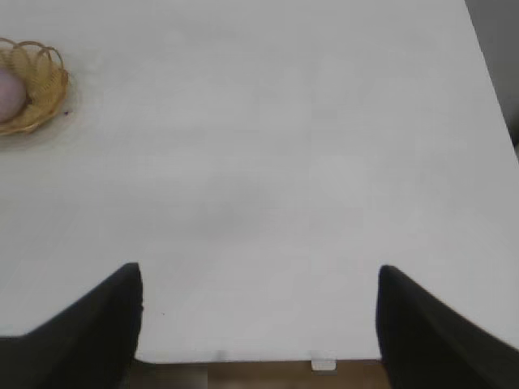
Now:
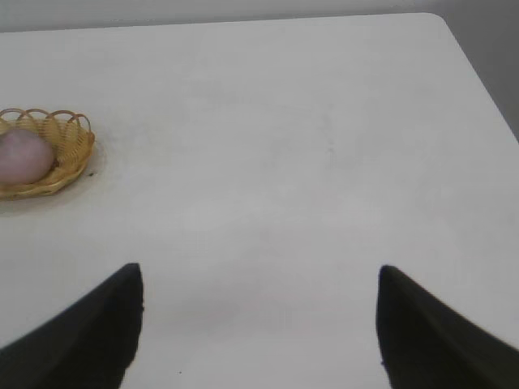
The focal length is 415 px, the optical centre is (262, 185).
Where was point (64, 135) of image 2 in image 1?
[35, 68]
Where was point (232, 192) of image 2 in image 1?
[211, 141]
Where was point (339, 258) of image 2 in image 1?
[310, 213]
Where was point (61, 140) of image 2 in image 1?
[32, 73]
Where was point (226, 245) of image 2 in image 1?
[204, 197]
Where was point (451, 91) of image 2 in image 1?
[438, 38]
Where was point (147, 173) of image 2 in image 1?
[124, 115]
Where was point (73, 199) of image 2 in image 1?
[49, 140]
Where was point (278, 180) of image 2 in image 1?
[257, 130]
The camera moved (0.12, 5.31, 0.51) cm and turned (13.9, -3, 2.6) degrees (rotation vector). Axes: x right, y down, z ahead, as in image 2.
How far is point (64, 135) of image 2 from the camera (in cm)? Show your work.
Same point in image 1: (35, 68)
Lens distortion: small
Without the rotation = (35, 68) rotated by (-13.9, 3, -2.6) degrees = (67, 182)
Parallax in y = 182 - 135 = 47 px
Pixels from centre = 182 - 185 = -3 px
Depth = (focal length × move down - pixels from centre × move ahead) / parallax = (415 × 5.31 - (-3) × 0.51) / 47 = (2203.65 - (-1.53)) / 47 = 2205.18 / 47 = 46.9 cm
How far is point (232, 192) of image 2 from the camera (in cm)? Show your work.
Same point in image 1: (211, 141)
Lens distortion: small
Without the rotation = (211, 141) rotated by (-13.9, 3, -2.6) degrees = (233, 244)
Parallax in y = 244 - 192 = 52 px
Pixels from centre = 244 - 185 = 59 px
Depth = (focal length × move down - pixels from centre × move ahead) / parallax = (415 × 5.31 - 59 × 0.51) / 52 = (2203.65 - 30.09) / 52 = 2173.56 / 52 = 41.8 cm
